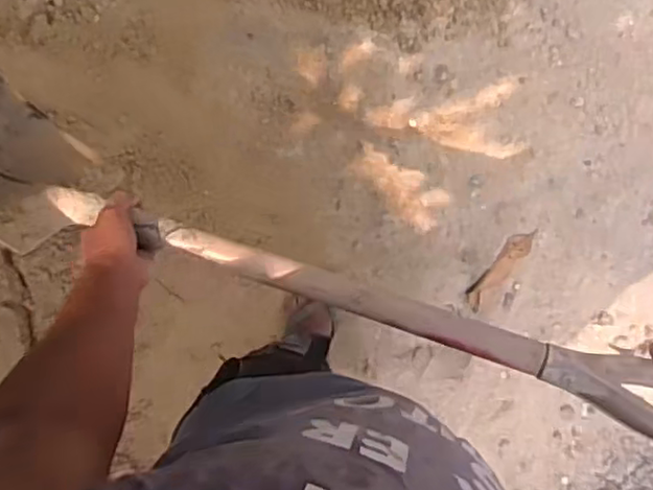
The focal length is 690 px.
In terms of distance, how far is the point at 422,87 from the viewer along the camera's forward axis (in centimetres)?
158.2

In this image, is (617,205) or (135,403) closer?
(135,403)

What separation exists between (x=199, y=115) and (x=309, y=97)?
251 millimetres

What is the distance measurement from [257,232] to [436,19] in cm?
64.2

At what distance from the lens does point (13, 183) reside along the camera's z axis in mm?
791

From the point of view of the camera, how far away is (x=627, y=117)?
1.613m

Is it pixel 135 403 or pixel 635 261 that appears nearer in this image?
pixel 135 403

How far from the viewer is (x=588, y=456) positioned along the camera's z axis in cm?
156.2

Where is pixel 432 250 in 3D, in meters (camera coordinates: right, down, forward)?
(0.235, 0.011, 1.558)

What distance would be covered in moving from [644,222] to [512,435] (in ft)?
1.857

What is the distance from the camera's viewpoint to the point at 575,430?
5.116 feet

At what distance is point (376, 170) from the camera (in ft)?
5.081

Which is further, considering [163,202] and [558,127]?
[558,127]

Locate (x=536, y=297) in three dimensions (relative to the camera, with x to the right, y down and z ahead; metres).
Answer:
(0.471, 0.116, 1.580)

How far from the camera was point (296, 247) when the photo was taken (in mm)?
1512

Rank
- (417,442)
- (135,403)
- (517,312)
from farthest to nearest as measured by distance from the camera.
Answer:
(517,312) → (135,403) → (417,442)

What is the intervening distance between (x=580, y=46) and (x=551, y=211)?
0.397 m

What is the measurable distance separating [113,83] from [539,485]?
4.193 ft

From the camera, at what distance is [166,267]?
1.452m

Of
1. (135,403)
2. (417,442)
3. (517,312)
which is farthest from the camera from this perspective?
(517,312)

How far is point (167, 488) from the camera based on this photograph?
28.4 centimetres

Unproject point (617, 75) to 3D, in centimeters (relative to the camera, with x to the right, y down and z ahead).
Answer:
(67.6, -39.5, 162.5)

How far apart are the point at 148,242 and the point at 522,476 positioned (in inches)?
44.71
